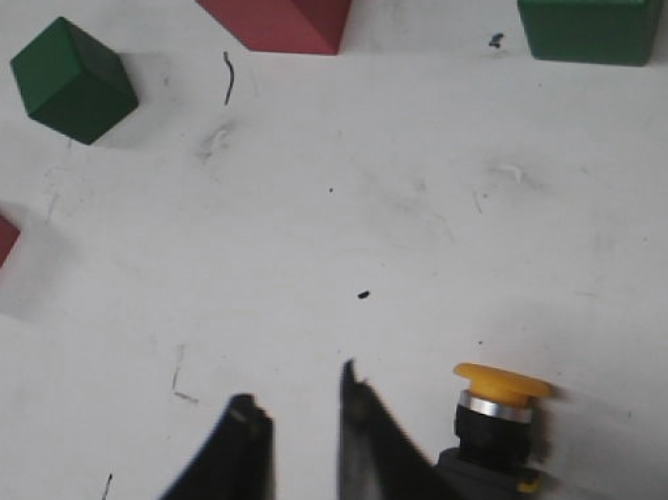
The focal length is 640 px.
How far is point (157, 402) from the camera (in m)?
0.36
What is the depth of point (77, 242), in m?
0.41
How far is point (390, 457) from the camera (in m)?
0.09
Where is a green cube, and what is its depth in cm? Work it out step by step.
Location: (75, 88)
Edge pixels: (33, 119), (110, 50)
Span in pixels = √((110 − 33)² + (119 − 50)²) = 103 px
Real span ≈ 6.7 cm
Distance from the camera = focal length × real span / span in pixels = 640 × 6.7 / 103 = 41.6 cm
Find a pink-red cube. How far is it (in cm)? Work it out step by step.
Location: (275, 7)
Edge pixels: (205, 9), (348, 9)
Span in pixels = 348 − 205 = 143 px
Real span ≈ 7.6 cm
Distance from the camera = focal length × real span / span in pixels = 640 × 7.6 / 143 = 34.0 cm
